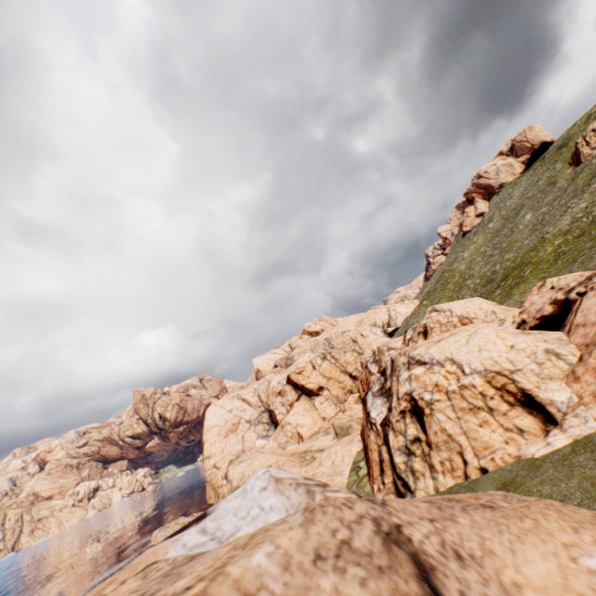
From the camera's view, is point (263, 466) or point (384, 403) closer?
point (384, 403)

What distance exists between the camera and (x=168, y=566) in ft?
16.4

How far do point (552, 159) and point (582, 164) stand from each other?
807 inches

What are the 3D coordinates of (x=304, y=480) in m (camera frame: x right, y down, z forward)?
(0.20, 5.15, 8.44)

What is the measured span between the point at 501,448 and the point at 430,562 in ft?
36.0

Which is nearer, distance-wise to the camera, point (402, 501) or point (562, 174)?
point (402, 501)

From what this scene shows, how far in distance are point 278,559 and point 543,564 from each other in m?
3.91

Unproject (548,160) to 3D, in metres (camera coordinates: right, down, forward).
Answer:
(66.97, -36.79, 79.81)

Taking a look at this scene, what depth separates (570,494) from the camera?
27.9 feet

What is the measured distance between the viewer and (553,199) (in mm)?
59938

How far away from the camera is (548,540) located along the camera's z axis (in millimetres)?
4711

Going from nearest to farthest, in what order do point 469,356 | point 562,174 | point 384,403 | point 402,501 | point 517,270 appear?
point 402,501 < point 469,356 < point 384,403 < point 517,270 < point 562,174

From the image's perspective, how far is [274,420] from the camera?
238 feet

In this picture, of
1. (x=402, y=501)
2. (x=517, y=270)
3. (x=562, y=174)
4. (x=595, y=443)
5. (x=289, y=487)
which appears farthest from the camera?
(x=562, y=174)

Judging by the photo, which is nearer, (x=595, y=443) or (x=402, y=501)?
(x=402, y=501)

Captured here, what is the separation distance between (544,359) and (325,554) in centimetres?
1370

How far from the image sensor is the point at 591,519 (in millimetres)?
5457

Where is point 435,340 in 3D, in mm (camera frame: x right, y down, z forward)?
(8376, 2584, 18172)

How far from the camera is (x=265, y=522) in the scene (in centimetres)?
693

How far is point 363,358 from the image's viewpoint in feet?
188

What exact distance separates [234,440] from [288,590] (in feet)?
252

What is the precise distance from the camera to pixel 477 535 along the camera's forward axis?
4891 millimetres

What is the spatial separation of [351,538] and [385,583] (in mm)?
649
